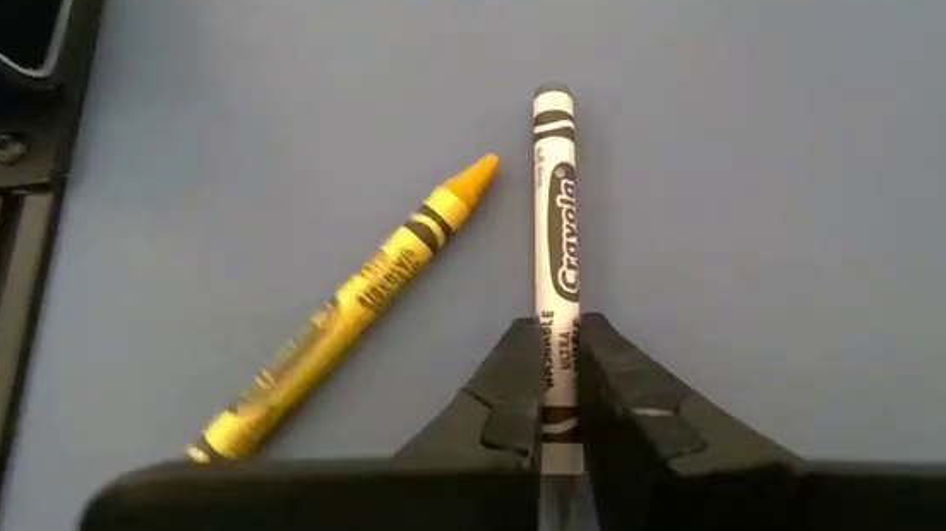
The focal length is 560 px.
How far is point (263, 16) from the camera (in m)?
0.13
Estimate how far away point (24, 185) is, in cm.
12.3
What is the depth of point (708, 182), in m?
0.11
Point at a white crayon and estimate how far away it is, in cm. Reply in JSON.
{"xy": [552, 107], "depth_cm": 11.4}
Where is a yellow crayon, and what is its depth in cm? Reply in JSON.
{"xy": [232, 437], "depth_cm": 9.9}
